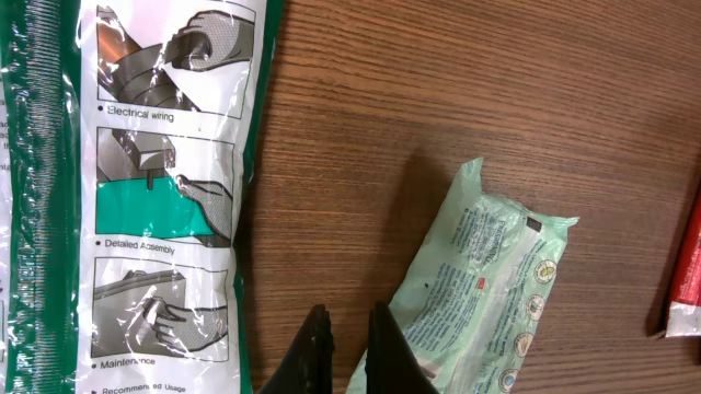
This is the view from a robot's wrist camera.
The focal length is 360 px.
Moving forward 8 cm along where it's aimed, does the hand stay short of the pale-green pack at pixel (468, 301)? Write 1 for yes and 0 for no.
0
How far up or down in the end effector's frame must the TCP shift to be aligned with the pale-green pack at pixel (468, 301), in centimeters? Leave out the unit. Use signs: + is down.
+3.7
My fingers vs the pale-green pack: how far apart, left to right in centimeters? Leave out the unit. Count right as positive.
+5.2
